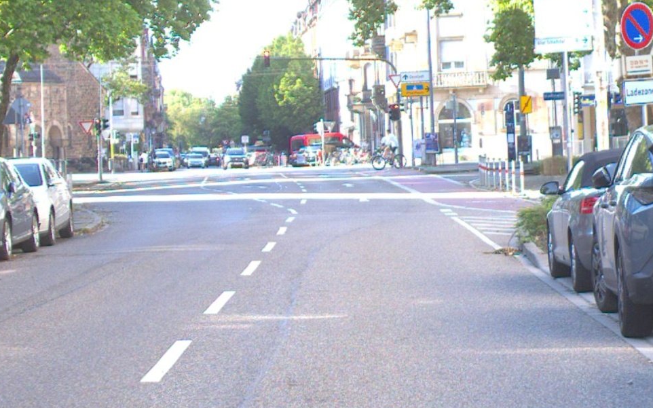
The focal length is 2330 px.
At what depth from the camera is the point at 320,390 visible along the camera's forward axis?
14333 mm

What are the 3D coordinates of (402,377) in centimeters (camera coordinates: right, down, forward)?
(49, 112, 1511)

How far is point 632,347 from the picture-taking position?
680 inches

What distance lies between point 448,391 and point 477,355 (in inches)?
95.0

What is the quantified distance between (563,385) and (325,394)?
158cm

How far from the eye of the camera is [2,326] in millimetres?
19435

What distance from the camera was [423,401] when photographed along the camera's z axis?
13707 millimetres

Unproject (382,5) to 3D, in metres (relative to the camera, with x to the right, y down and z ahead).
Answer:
(1.83, -6.47, 76.11)

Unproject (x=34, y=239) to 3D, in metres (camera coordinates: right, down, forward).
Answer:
(-4.20, 0.51, 33.68)

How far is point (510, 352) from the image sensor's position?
16844 mm

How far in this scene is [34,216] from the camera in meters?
33.8

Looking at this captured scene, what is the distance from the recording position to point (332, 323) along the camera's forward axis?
766 inches

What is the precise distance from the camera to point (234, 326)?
19.2 meters

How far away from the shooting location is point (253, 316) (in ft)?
66.4
